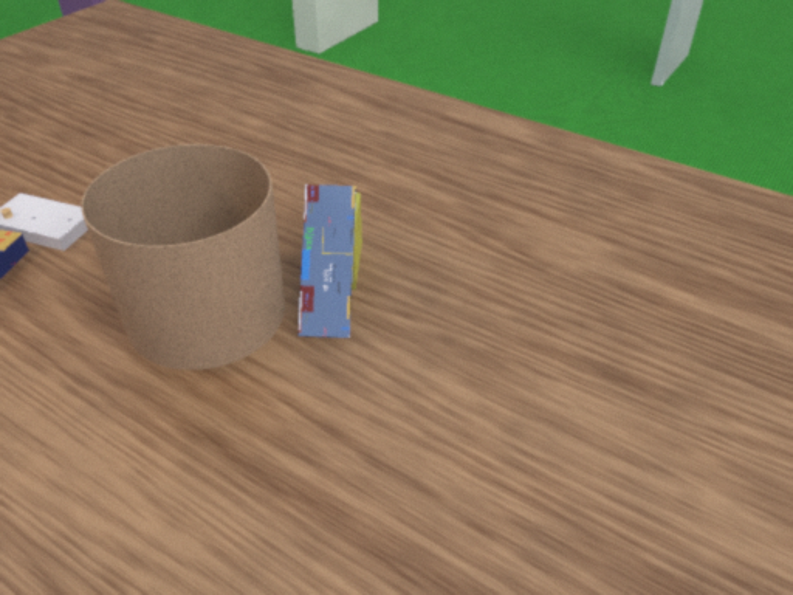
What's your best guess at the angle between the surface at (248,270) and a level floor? 89 deg
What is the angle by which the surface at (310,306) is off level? 43 deg
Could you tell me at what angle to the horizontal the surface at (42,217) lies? 0 deg
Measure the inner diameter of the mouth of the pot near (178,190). 16 cm
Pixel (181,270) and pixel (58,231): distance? 30 cm
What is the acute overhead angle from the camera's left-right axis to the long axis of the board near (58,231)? 19 deg
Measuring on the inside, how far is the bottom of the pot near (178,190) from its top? 14 cm
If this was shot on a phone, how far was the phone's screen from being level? 49 deg
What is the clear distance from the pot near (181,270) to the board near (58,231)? 13 cm
